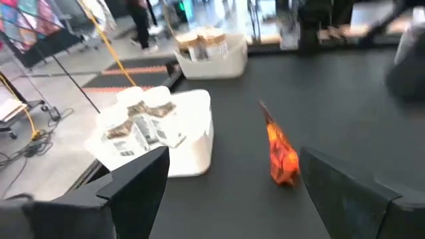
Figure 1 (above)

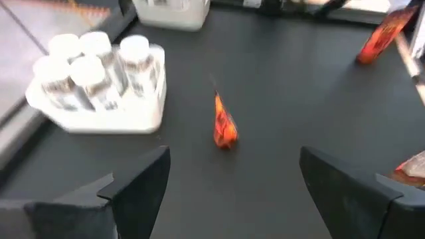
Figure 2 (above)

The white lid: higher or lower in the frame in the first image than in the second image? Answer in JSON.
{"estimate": "lower"}
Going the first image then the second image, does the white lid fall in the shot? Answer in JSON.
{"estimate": "no"}
